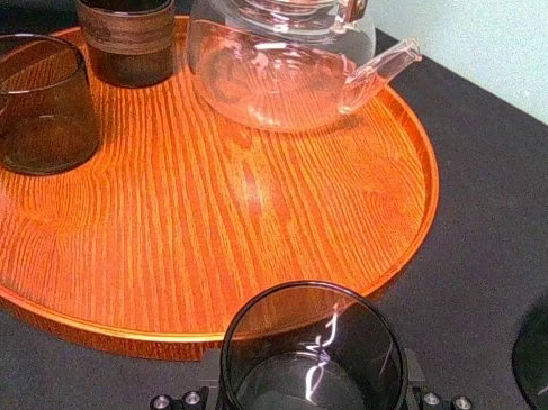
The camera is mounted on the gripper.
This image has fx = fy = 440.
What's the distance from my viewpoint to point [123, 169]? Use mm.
Approximately 293 mm
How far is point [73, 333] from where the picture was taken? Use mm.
Approximately 199 mm
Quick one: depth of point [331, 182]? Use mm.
Approximately 305 mm
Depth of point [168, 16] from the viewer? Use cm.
Approximately 34.1 cm
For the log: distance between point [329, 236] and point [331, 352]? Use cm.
Approximately 8.8 cm
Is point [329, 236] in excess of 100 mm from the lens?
Yep
